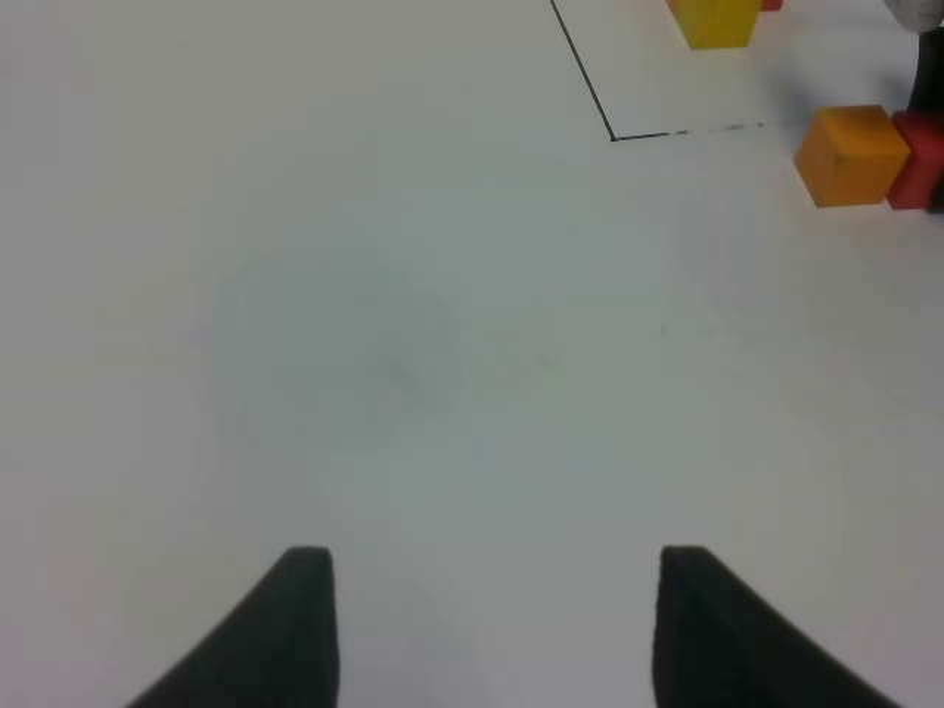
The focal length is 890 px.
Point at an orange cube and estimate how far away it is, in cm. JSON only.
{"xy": [851, 155], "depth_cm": 49.4}
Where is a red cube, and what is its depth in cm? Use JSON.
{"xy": [918, 161], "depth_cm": 49.8}
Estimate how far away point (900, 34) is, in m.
0.636
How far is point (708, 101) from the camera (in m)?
0.579
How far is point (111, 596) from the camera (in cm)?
35.9
